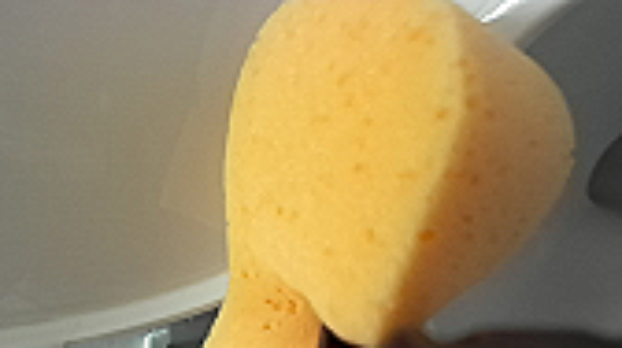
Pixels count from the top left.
Between the bowl at (112, 138) and the surface at (190, 198), the one lying at greater depth is the surface at (190, 198).
From the lens, the surface at (194, 153) is about 188 millimeters away.
In camera coordinates, the surface at (138, 75) has a depth of 158 millimeters.
The range from the camera to the surface at (61, 298) is 195 millimeters.
Depth comparison of the surface at (72, 212) and the surface at (164, 312): the farther is the surface at (164, 312).
